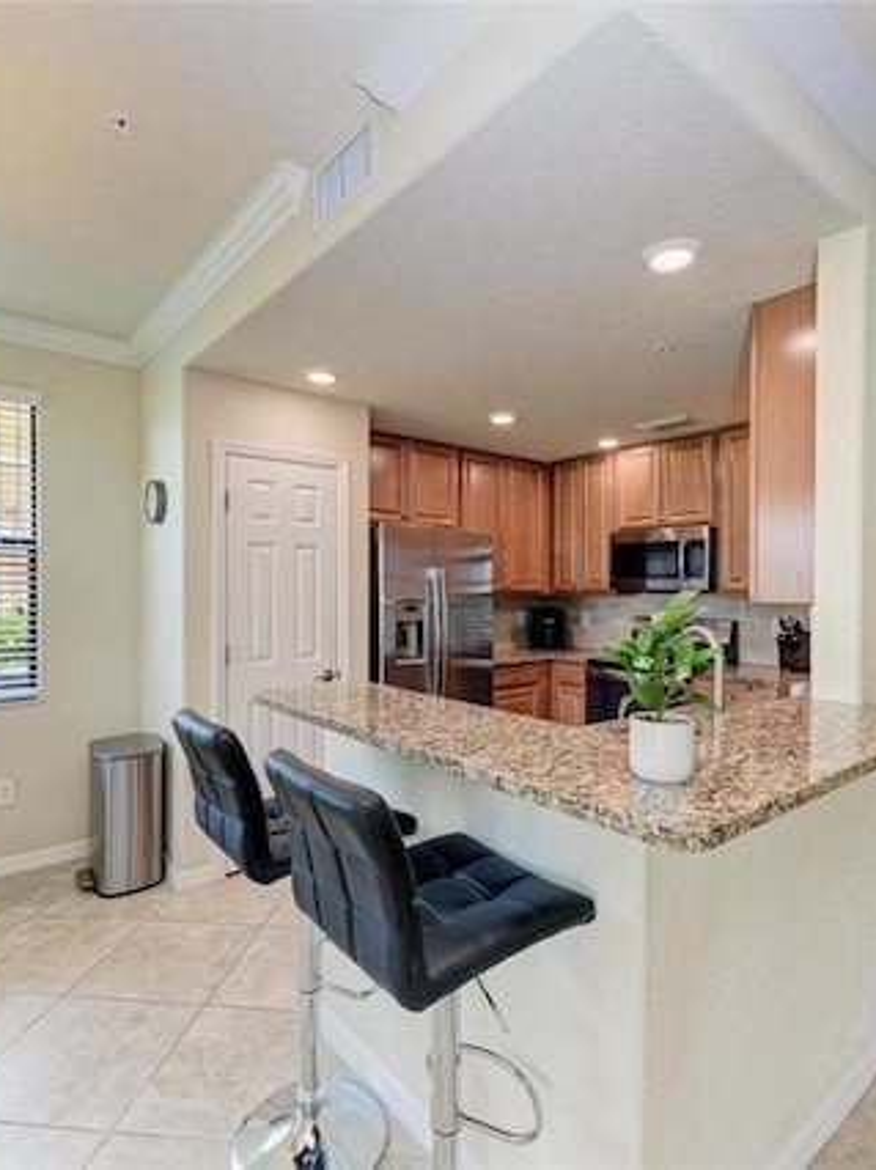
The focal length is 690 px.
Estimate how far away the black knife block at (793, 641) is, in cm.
412.5
